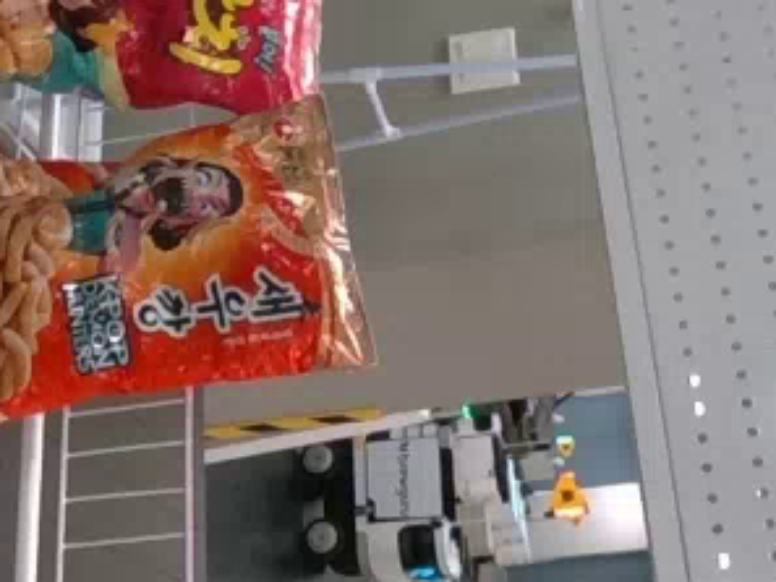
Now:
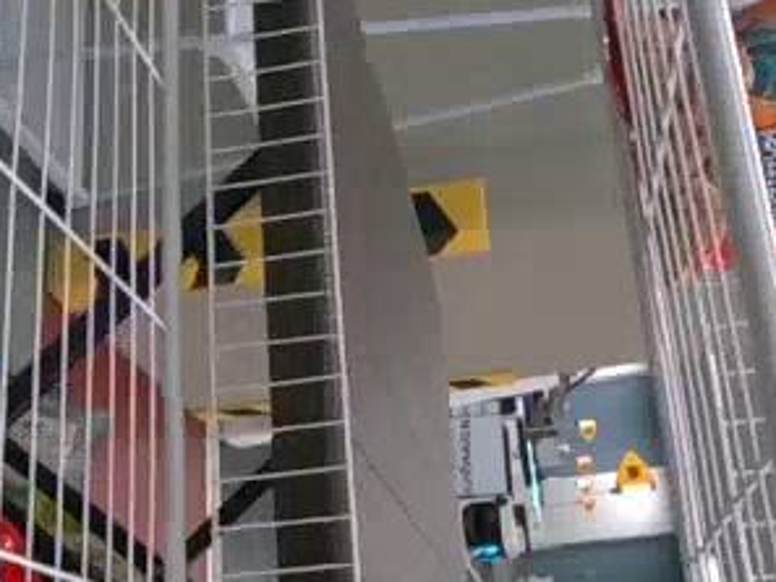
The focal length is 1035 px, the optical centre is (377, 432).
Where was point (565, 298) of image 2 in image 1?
[557, 317]
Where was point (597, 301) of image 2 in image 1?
[589, 320]
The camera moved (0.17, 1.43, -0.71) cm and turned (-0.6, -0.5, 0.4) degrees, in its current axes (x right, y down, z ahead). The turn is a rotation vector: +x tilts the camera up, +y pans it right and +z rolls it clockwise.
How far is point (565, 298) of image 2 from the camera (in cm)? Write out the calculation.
Same point in image 1: (557, 317)
Lens distortion: small
Corrected for the turn = (557, 317) rotated by (0.6, 0.5, -0.4) degrees = (566, 305)
Parallax in y = 305 - 298 = 7 px, too small to triangulate
Depth: about 196.5 cm
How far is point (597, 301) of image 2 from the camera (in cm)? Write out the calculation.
Same point in image 1: (589, 320)
Lens distortion: small
Corrected for the turn = (589, 320) rotated by (0.6, 0.5, -0.4) degrees = (598, 307)
Parallax in y = 307 - 301 = 6 px, too small to triangulate
Depth: about 197.2 cm
